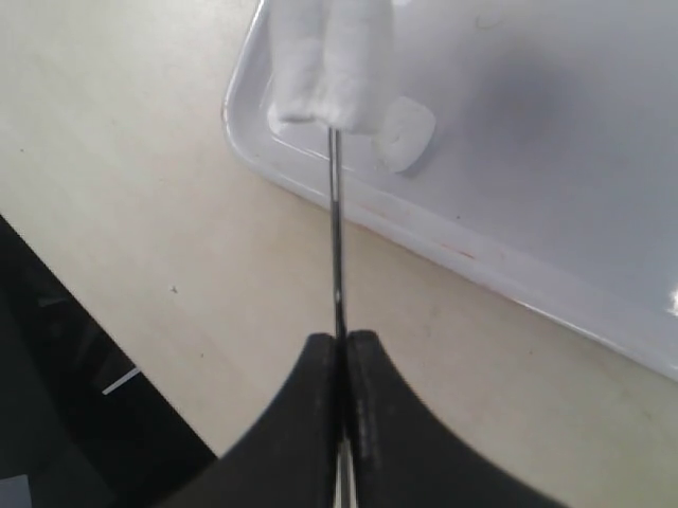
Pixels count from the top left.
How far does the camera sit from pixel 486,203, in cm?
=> 21.4 centimeters
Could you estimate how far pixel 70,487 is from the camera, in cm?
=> 41.6 centimeters
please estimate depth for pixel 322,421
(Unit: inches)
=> 3.2 inches
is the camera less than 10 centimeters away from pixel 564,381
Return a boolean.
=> False
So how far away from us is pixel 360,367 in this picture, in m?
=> 0.098 meters
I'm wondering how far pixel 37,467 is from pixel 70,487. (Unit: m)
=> 0.035 meters
